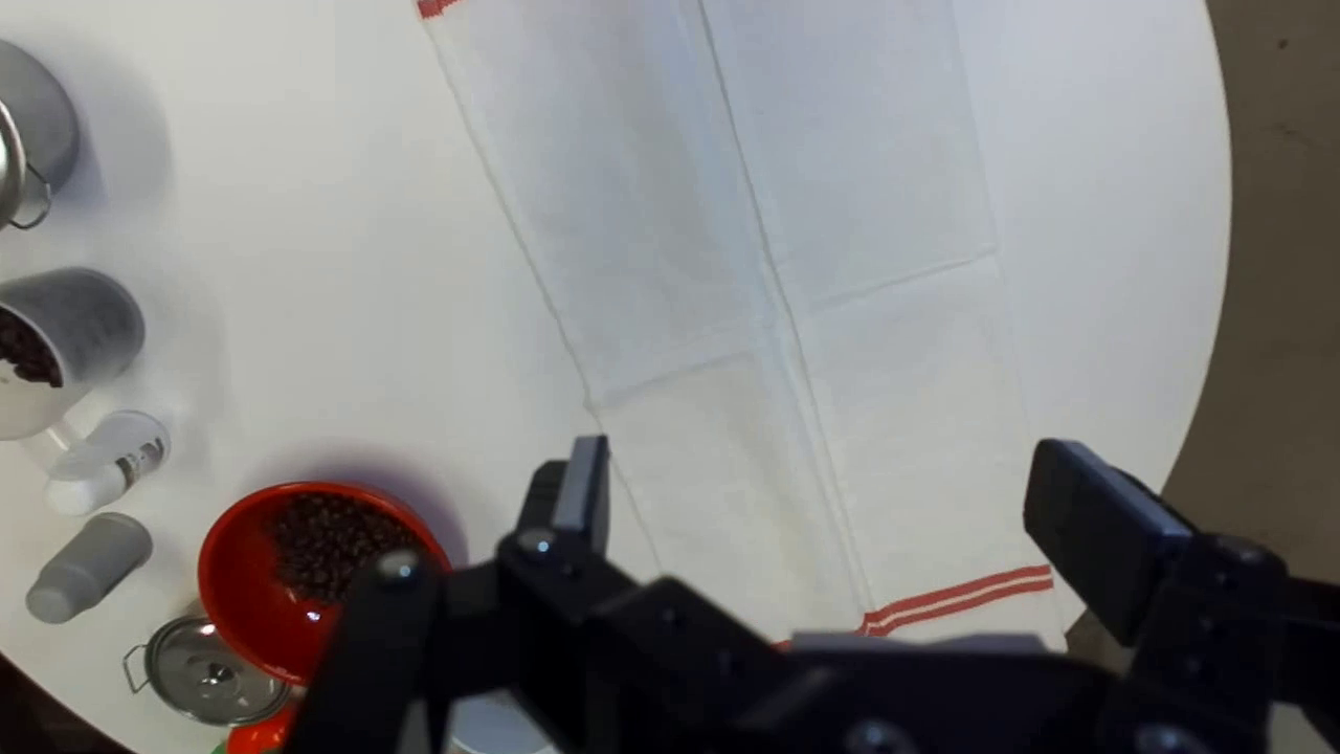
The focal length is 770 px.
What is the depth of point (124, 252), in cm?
46.1
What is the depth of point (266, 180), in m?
0.449
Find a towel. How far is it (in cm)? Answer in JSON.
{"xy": [728, 139], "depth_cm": 44.7}
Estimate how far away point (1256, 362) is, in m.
1.289
